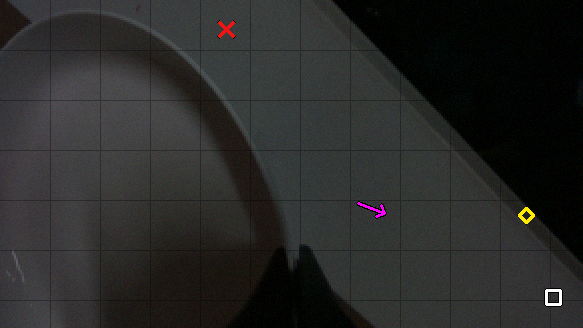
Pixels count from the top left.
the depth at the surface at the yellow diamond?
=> around 50.9 centimeters
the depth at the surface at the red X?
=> around 45.3 centimeters
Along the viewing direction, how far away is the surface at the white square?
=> around 52.5 centimeters
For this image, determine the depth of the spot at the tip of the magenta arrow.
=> around 52.5 centimeters
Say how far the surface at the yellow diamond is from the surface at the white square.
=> around 16.2 centimeters
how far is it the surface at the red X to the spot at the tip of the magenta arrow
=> around 40.5 centimeters
